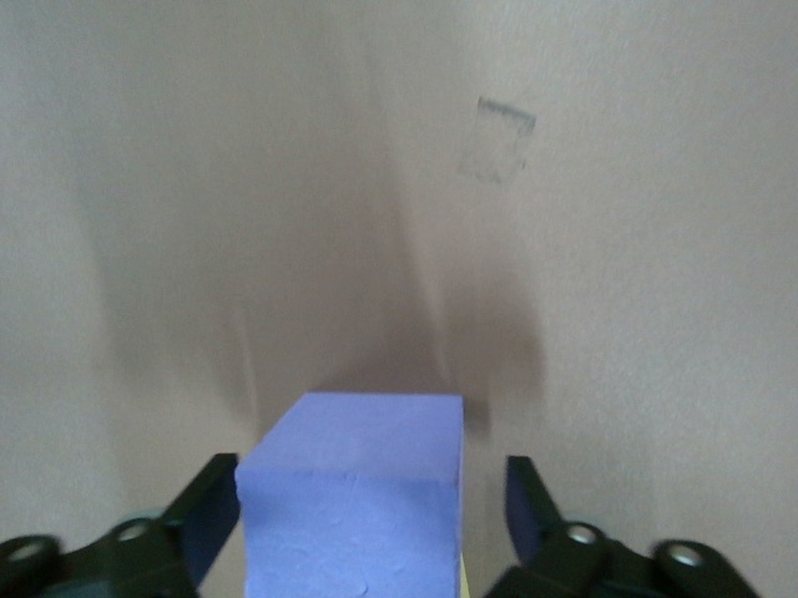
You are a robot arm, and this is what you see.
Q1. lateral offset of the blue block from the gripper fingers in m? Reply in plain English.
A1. To line the gripper up with the blue block, it needs to move 0.003 m to the left.

